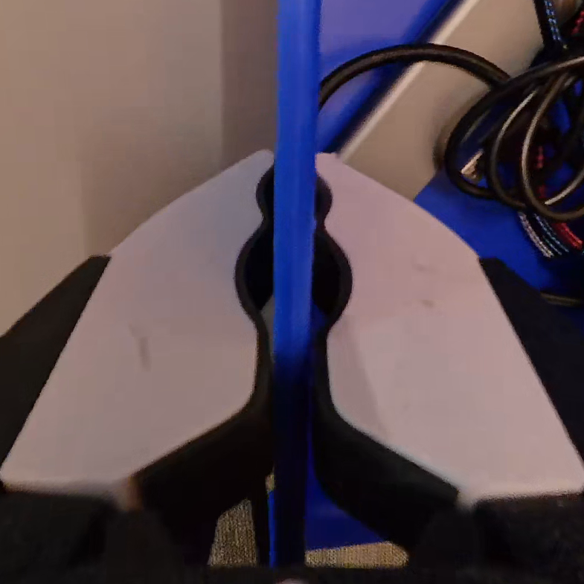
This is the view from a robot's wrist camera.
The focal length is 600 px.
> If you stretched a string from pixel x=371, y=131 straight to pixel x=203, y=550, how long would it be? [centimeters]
10 cm or so.
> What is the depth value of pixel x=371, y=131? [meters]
0.15 m from the camera.
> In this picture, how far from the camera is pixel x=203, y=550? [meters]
That's 0.14 m.
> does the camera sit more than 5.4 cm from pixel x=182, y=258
yes
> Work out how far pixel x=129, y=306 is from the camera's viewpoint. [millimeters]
That's 86 mm.
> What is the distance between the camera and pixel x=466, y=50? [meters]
Close to 0.14 m.
